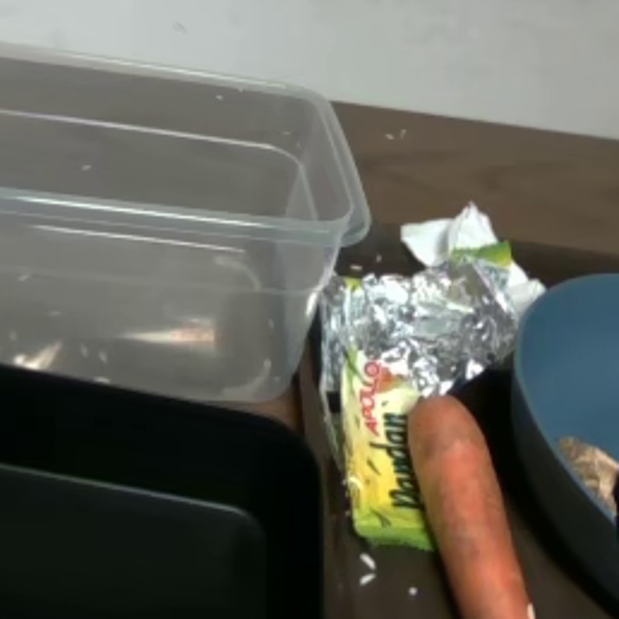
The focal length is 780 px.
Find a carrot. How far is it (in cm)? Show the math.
Pixel: (452, 464)
Opposite edges: (432, 535), (504, 516)
Size in the image = sqrt((504 - 432)^2 + (535 - 516)^2) = 74 px
Actual size: about 2.6 cm
Depth = focal length * actual size / size in the image = 780 * 2.6 / 74 = 27.4 cm
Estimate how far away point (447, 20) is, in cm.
61.1
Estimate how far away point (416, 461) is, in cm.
30.2
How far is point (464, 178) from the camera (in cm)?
56.2
